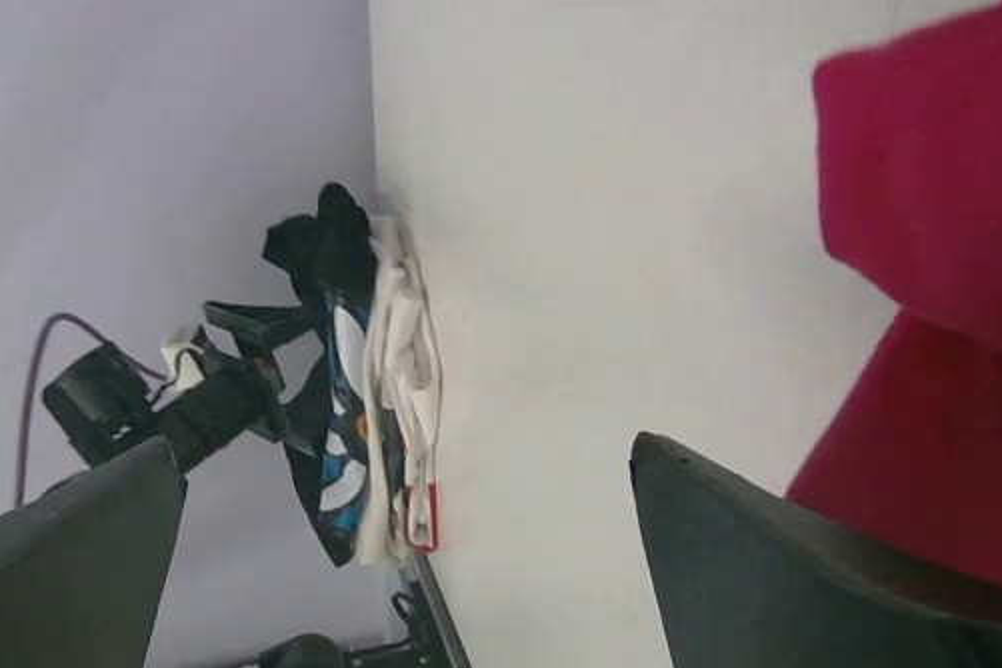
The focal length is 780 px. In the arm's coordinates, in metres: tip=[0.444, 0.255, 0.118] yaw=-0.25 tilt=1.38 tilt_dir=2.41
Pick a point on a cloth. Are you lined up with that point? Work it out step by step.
Cloth: at (931, 463)
Where the gripper would land if lowered vertically: (904, 384)
Offset right in the picture ≈ 0.047 m
Offset up in the picture ≈ 0.013 m (measured parallel to the ground, though from here the point appears below the landing spot)
Picture right, in the arm's axes = (cos(yaw), sin(yaw)) = (cos(-0.25), sin(-0.25)) = (0.969, -0.247)
Picture up, in the arm's axes = (-sin(yaw), cos(yaw)) = (0.247, 0.969)
Move = offset right × picture right + offset up × picture up = 0.047 × (0.969, -0.247) + 0.013 × (0.247, 0.969) = (0.049, 0.001) m
Target = tip + move = (0.444, 0.255) + (0.049, 0.001) = (0.493, 0.256) m
Distance to move = √(0.049² + 0.001²) = 0.049 m
Lined up (within 0.02 m)? 0.049 ≥ 0.02, so no
